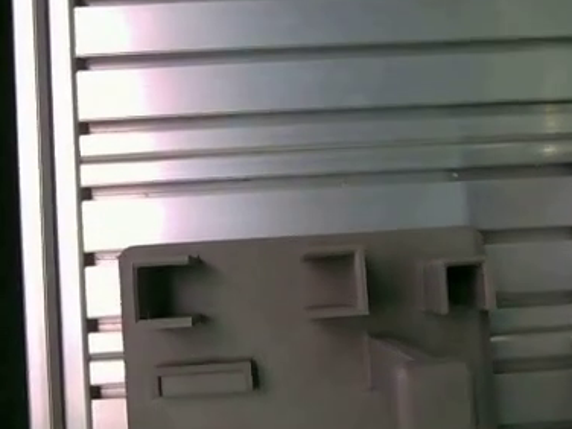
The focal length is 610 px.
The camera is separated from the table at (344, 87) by 15 inches.
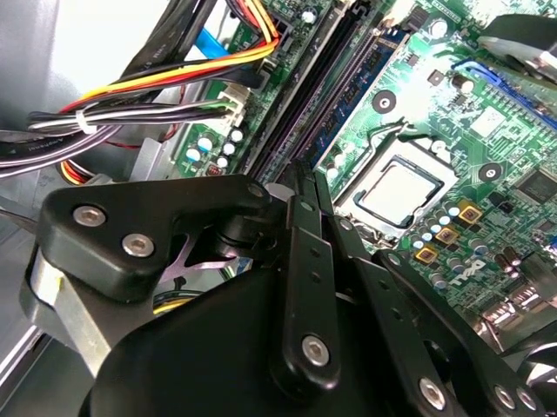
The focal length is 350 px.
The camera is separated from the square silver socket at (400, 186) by 8 inches.
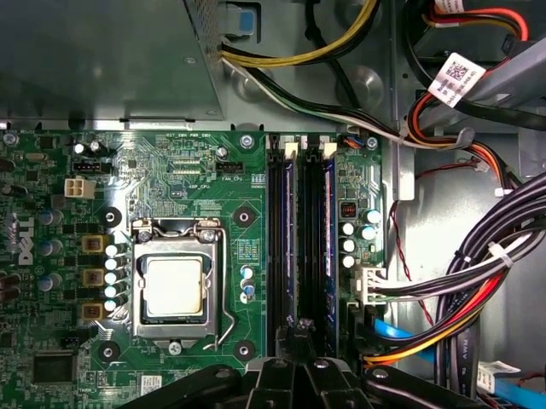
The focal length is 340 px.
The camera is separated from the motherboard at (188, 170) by 8 inches.
